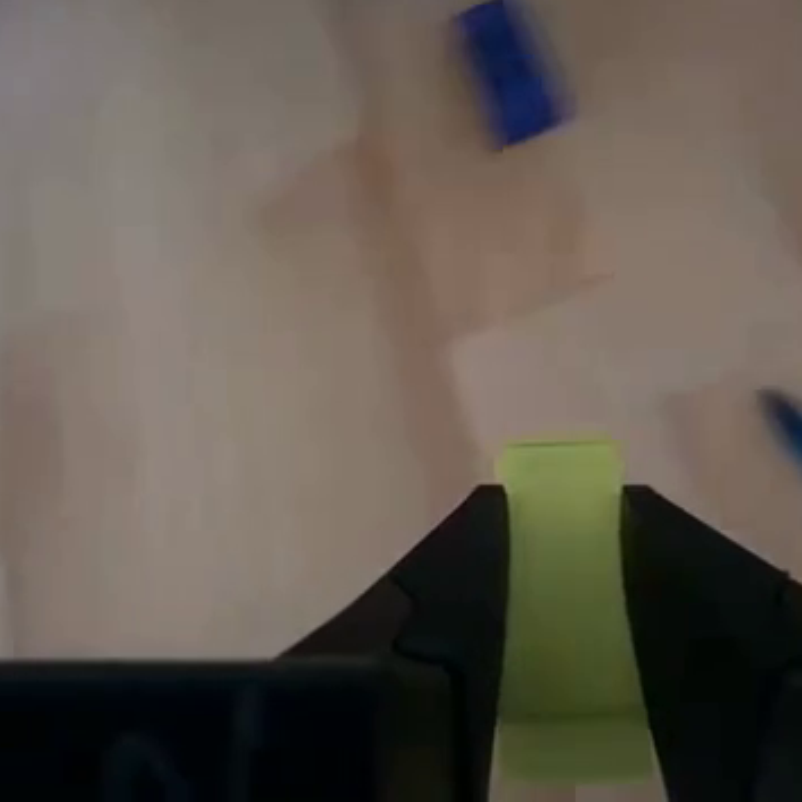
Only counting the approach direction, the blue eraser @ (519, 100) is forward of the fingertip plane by 5 in.
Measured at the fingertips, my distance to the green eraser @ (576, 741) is 1 in.
